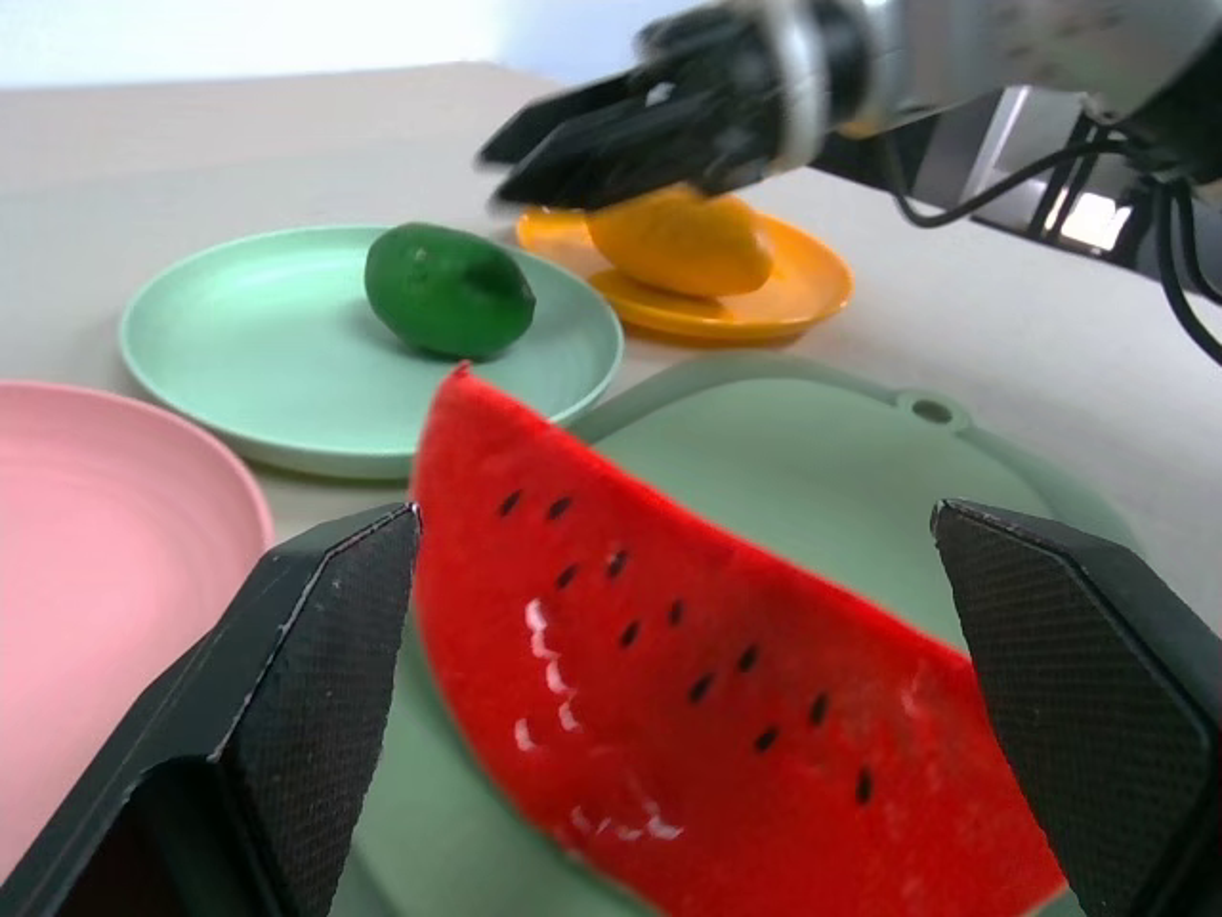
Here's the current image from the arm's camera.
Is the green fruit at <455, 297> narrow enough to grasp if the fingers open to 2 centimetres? no
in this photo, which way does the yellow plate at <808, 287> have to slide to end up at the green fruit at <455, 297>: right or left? left
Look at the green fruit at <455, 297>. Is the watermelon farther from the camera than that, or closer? closer
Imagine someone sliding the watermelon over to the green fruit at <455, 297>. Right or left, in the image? left
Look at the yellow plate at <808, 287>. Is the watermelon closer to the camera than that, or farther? closer
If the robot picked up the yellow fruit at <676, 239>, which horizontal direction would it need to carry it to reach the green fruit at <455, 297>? left
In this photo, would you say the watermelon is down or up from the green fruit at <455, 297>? down
